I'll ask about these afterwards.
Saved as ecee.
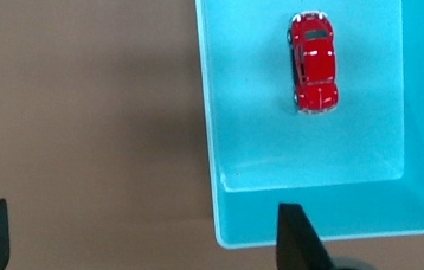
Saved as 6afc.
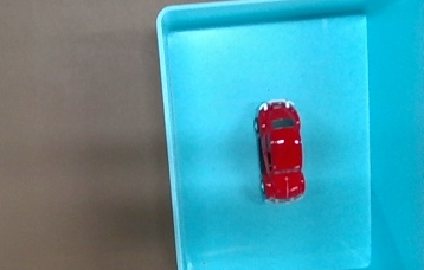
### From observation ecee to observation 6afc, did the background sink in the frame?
yes

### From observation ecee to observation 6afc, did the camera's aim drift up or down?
up

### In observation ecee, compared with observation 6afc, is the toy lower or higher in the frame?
higher

